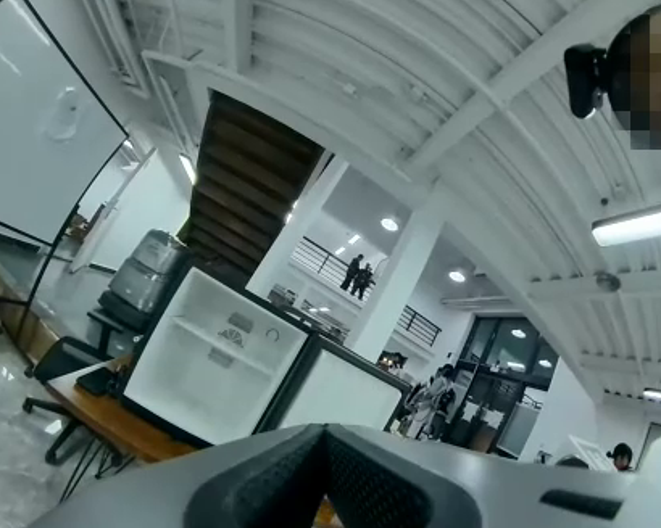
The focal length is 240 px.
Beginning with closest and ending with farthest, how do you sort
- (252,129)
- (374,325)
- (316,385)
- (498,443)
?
(316,385)
(374,325)
(252,129)
(498,443)

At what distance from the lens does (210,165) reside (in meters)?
2.650

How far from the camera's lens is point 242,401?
0.734m

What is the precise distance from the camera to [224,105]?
6.937 ft

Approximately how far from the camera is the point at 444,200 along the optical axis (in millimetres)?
2064

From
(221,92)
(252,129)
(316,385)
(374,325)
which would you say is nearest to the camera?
(316,385)

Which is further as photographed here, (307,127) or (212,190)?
(212,190)

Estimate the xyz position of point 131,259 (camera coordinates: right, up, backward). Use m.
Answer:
(-2.082, 0.123, -2.151)

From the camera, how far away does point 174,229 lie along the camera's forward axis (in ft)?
10.592

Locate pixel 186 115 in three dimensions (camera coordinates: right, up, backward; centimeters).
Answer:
(-162.2, 179.7, -244.5)

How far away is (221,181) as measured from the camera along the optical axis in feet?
8.780

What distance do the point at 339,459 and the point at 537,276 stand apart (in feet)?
10.151

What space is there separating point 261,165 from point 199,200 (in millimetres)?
1013

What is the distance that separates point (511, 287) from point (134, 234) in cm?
470.2

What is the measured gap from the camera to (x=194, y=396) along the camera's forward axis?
0.686m

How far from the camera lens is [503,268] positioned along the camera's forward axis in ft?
7.238

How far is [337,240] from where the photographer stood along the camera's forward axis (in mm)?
3758

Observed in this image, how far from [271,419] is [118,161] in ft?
12.414

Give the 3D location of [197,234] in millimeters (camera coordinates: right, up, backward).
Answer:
(-1865, 472, -3222)

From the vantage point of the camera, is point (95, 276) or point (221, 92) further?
point (95, 276)

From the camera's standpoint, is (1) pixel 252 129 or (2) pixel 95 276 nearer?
(1) pixel 252 129

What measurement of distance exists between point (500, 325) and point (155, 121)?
7573 mm

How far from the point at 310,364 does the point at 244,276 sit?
3.040 m
